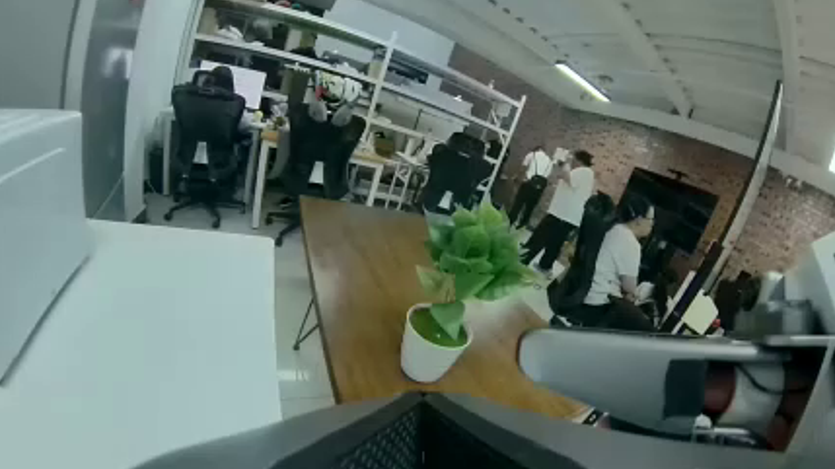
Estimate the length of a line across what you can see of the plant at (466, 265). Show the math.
Actual size ≈ 14.4 cm
Edge pixels: (428, 218), (493, 299)
Apparent size = sqrt((493 - 428)^2 + (299 - 218)^2) = 104 px
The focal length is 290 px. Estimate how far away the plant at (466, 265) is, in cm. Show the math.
Distance = focal length * actual size / apparent size = 290 * 14.4 / 104 = 40.2 cm
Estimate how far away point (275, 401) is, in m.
0.315
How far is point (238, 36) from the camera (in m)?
2.108
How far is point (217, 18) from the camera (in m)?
1.939
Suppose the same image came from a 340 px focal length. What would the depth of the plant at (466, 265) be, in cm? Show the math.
Distance = focal length * actual size / apparent size = 340 * 14.4 / 104 = 47.1 cm
